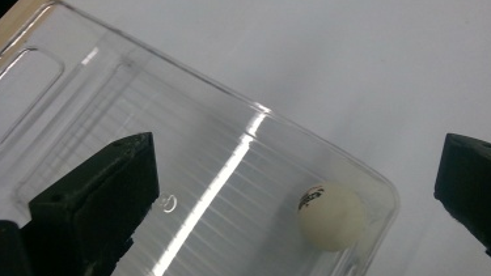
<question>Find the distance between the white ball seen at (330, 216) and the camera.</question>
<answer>0.155 m</answer>
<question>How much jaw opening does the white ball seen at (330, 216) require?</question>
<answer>0.038 m</answer>
